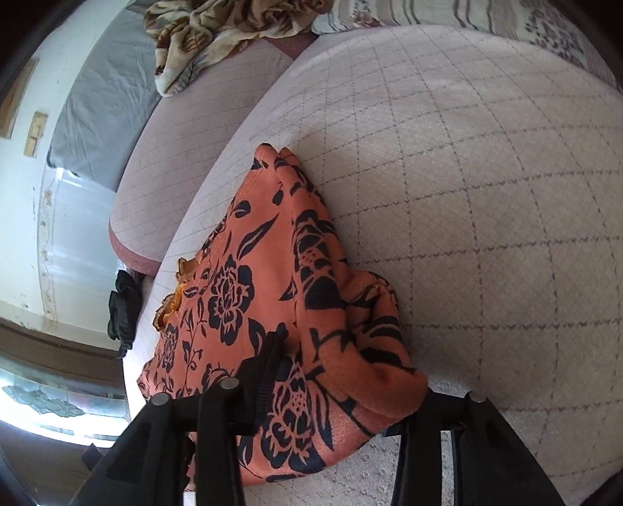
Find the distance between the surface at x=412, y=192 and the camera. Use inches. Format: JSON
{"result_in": 4.9}
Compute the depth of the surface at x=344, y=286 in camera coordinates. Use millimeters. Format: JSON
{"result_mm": 115}
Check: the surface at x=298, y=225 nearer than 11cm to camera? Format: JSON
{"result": false}
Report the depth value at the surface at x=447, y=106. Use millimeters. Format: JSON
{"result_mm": 117}
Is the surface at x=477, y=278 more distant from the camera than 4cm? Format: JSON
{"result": true}
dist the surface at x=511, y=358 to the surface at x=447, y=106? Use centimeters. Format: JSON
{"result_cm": 15.7}
